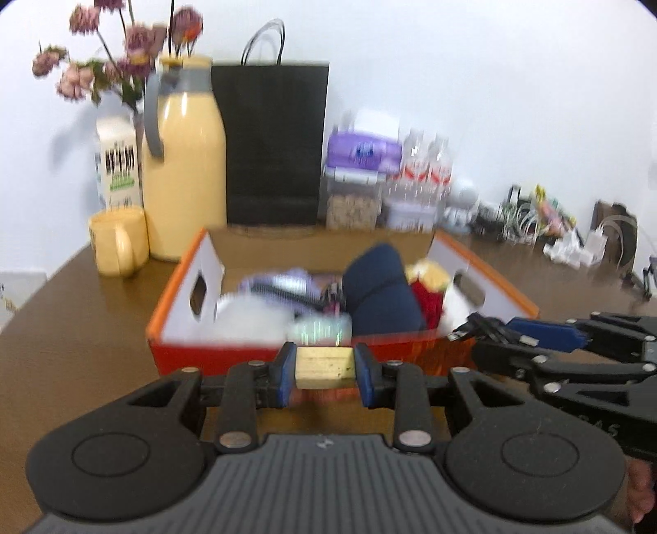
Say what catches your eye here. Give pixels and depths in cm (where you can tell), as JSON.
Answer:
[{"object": "milk carton", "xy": [117, 164], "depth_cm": 42.3}, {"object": "cardboard box", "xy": [230, 357]}, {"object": "pale yellow block", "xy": [325, 362], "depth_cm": 13.2}, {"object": "yellow mug", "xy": [117, 240], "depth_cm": 33.6}]

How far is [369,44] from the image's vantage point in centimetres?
53.4

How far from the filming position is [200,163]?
0.394 metres

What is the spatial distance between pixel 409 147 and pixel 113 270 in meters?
0.640

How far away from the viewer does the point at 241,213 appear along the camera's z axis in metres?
0.564

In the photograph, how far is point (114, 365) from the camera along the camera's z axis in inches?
9.06

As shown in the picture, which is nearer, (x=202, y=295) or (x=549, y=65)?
(x=202, y=295)

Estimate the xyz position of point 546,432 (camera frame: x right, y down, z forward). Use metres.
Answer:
(0.051, 0.037, 0.051)

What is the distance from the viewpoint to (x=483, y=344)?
161mm

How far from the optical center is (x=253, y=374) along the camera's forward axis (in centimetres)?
9.5

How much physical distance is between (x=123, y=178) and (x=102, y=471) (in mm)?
557

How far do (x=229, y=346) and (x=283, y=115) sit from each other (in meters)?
0.458

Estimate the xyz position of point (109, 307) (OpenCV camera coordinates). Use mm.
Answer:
(-266, 40, 307)

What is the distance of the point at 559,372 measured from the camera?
11.0 centimetres

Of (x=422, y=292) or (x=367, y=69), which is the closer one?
(x=422, y=292)

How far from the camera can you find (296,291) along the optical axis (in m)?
0.277

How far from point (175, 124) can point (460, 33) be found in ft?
2.261
